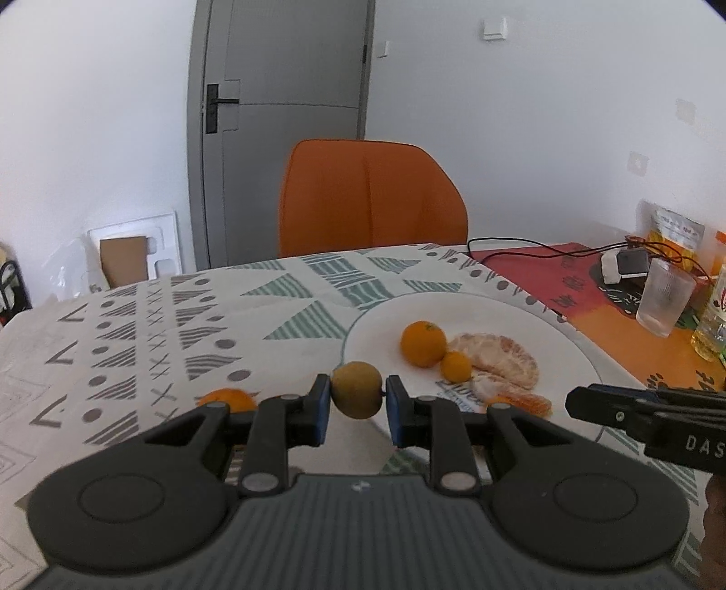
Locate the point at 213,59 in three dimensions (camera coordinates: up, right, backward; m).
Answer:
(1.070, -0.646, -1.088)

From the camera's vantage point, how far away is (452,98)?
3.383 ft

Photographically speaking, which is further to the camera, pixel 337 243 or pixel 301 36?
pixel 301 36

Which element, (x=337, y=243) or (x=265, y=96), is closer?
(x=337, y=243)

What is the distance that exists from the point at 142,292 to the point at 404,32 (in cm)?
150.0

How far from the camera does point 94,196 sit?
43.60 inches

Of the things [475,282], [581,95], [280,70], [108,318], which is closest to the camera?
[108,318]

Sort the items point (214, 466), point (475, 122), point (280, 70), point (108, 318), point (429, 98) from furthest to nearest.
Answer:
1. point (280, 70)
2. point (429, 98)
3. point (475, 122)
4. point (108, 318)
5. point (214, 466)

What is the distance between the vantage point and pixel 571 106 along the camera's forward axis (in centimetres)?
65.5

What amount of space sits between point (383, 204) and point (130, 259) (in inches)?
48.14

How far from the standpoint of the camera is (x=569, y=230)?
30.50 inches

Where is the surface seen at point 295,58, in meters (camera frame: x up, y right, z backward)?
(1.146, -0.304, -1.252)

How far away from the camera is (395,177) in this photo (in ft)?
2.518

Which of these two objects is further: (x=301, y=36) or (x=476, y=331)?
(x=301, y=36)

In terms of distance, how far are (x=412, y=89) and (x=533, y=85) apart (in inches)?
24.24

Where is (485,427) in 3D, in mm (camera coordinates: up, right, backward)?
(-38, 38, -93)

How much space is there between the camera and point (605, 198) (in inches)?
25.69

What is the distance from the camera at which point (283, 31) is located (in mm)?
1158

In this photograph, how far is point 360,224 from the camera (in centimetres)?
75.0

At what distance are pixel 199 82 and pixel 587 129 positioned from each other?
1463mm

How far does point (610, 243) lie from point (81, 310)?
3.415ft

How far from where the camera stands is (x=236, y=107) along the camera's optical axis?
1.258 m

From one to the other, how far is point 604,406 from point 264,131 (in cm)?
160.9
